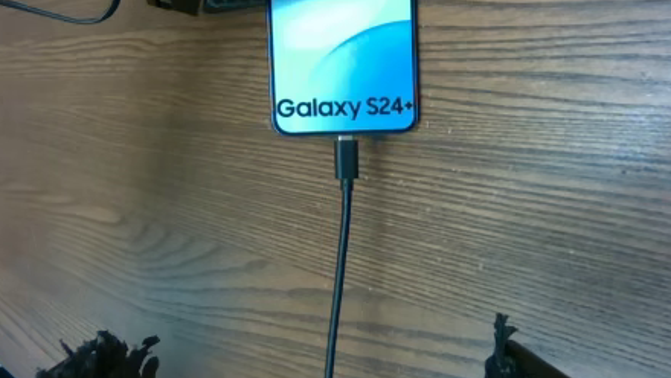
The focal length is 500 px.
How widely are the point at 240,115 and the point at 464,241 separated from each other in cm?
17.6

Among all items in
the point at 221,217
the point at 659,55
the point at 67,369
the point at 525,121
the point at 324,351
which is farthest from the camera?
the point at 221,217

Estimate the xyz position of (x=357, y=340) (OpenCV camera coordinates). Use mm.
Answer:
(13, 90, 297)

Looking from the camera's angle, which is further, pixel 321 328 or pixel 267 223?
pixel 267 223

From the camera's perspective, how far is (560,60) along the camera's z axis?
22.1 cm

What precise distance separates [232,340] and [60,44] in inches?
13.81

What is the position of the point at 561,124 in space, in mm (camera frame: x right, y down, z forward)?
(100, -29, 222)

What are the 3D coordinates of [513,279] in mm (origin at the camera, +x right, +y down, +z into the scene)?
(85, 43, 241)

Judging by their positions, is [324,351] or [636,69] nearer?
[636,69]

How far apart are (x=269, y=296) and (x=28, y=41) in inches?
16.68

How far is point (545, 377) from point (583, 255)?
0.540 feet

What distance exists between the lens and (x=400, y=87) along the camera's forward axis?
0.837ft

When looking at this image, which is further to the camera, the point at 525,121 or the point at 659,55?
the point at 525,121

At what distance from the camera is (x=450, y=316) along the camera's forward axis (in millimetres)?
261

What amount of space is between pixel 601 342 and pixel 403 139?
13.2 cm

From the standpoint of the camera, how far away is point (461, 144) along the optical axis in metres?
0.250

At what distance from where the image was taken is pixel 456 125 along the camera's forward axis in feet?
0.822

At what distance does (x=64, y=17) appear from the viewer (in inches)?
18.50

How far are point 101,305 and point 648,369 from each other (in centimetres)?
44.8

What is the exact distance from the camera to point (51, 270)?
0.537m

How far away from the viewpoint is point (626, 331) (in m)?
0.215

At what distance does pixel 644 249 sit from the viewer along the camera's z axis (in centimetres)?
20.8

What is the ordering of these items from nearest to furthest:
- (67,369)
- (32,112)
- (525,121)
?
1. (67,369)
2. (525,121)
3. (32,112)
